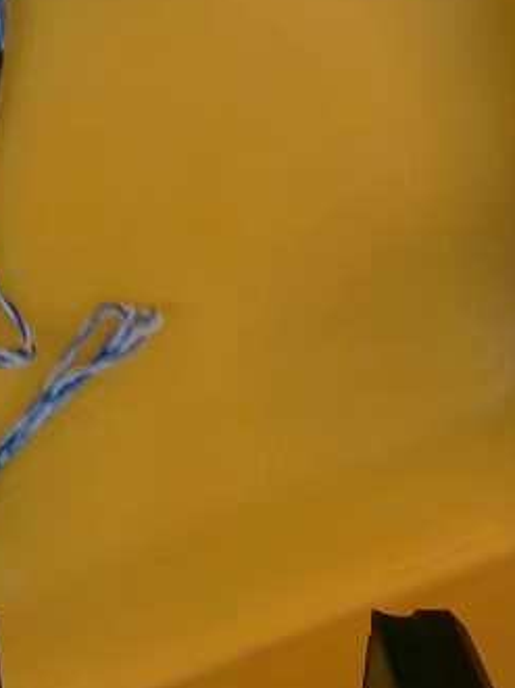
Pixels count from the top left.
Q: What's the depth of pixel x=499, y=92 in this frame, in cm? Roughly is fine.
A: It's roughly 21 cm from the lens.
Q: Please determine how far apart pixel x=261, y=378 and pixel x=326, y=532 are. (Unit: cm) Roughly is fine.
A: approx 5 cm
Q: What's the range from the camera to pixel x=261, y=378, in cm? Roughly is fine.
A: Its depth is about 23 cm.
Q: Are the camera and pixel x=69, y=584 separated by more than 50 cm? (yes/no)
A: No
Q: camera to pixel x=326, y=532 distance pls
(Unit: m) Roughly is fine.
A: The depth is 0.25 m.
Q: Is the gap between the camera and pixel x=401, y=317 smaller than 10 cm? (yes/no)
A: No
